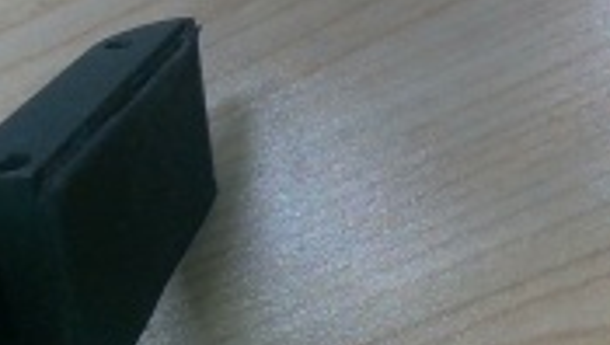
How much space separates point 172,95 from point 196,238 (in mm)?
25

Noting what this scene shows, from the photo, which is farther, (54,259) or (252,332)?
(252,332)

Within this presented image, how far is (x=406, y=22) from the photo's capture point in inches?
4.30

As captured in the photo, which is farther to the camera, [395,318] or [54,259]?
[395,318]

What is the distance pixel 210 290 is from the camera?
103 millimetres

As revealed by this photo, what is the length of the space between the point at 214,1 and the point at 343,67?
0.073 feet

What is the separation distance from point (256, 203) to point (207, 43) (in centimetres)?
2.5

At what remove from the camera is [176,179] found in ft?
0.293

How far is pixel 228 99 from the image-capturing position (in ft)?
0.360

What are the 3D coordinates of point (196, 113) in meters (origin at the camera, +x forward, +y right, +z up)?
(0.094, -0.012, 0.007)

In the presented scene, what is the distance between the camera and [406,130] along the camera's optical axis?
0.343 ft

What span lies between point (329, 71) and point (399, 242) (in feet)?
0.087

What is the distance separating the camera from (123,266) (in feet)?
0.262

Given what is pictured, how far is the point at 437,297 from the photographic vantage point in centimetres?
9.8

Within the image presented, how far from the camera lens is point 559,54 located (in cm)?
10.4

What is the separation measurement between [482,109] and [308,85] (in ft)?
0.082

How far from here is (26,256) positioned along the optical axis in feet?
0.231

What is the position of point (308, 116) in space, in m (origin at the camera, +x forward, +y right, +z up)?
(0.107, 0.001, 0.008)

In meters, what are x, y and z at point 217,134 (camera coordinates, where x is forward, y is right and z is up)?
(0.109, -0.012, 0.006)
